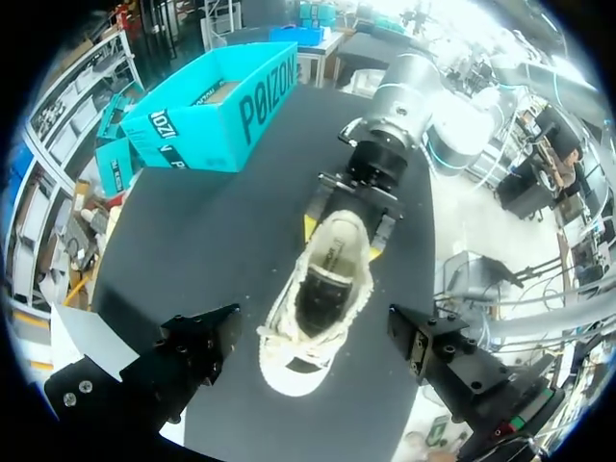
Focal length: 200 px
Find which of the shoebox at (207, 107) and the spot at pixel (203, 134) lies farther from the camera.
the spot at pixel (203, 134)
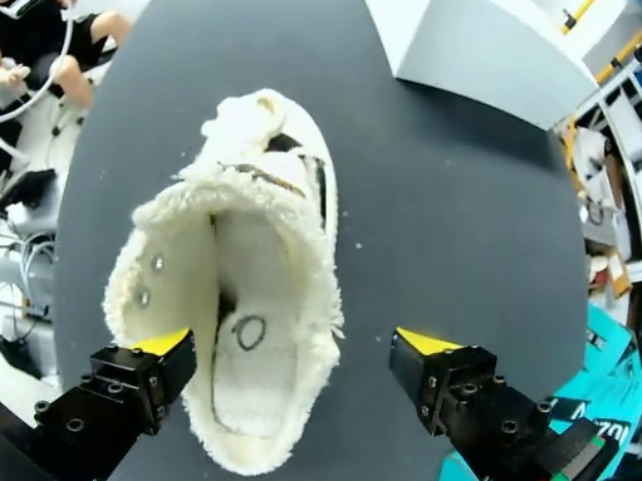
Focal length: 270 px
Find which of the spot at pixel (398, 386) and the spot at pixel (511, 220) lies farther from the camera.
the spot at pixel (511, 220)
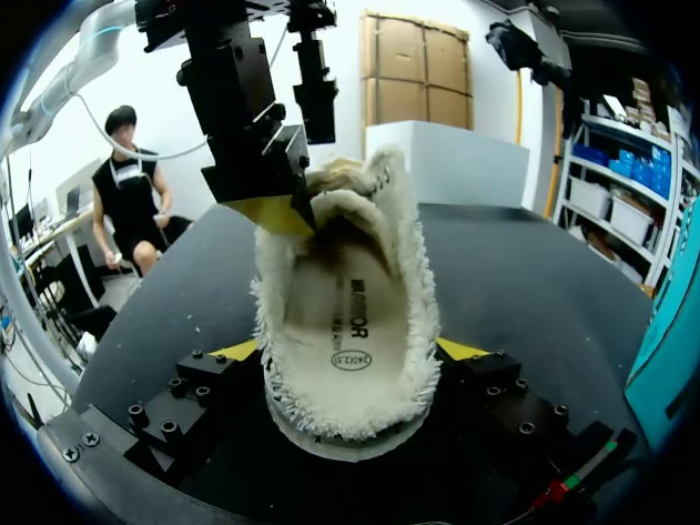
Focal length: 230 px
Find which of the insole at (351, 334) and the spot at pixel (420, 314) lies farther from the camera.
the insole at (351, 334)
